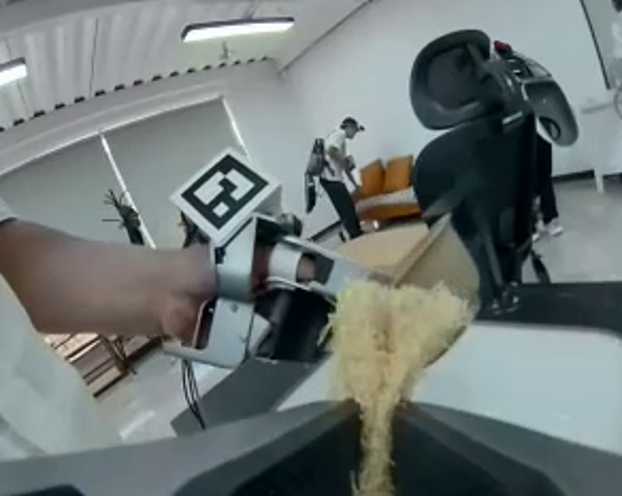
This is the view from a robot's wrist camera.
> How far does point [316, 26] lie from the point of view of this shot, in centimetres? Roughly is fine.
approx. 381 centimeters
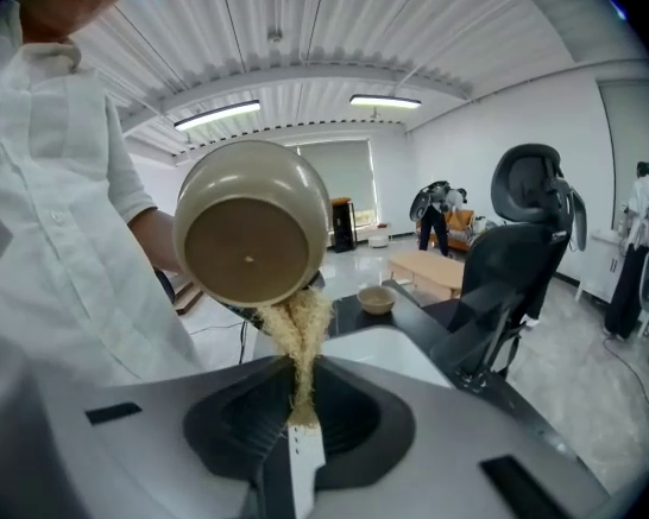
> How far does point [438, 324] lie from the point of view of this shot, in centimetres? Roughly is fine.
approx. 42 centimeters
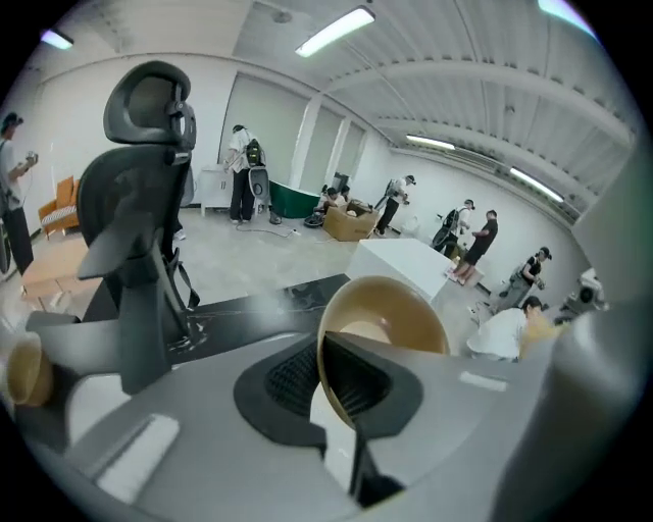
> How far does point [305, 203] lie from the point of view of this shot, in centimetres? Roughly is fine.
approx. 295 centimeters
